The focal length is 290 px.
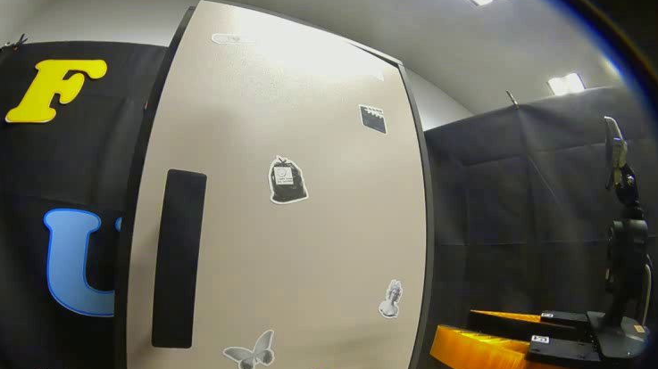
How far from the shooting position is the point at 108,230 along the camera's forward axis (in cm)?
53.5

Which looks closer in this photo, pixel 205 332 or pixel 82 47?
pixel 205 332

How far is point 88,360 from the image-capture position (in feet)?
1.22

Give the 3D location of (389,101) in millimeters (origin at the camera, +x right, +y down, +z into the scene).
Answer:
(101, -148, 427)

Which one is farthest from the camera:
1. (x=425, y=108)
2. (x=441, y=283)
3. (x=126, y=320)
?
(x=425, y=108)

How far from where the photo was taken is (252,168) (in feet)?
0.93

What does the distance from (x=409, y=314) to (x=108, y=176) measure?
76.0cm

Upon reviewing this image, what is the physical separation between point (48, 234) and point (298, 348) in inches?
26.56

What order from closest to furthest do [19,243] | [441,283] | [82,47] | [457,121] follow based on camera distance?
[19,243] → [82,47] → [441,283] → [457,121]

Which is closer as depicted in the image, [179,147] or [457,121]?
[179,147]

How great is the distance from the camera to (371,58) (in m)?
0.46

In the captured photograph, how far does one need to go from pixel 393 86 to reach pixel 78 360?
96.3 cm

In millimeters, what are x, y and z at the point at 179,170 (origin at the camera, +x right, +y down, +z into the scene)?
(-140, -20, 247)

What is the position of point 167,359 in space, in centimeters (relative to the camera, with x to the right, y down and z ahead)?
(-13.8, 17.9, 18.0)

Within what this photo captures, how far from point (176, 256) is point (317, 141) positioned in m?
0.21

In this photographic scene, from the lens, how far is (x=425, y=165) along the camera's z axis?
404 millimetres

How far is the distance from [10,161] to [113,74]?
476 millimetres

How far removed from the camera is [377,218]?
335 mm

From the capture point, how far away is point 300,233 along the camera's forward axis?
0.931 feet

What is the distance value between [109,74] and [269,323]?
99.7 centimetres

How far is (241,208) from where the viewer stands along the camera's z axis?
0.26 meters

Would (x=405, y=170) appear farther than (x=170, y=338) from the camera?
Yes

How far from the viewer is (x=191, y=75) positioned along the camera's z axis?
0.957 ft
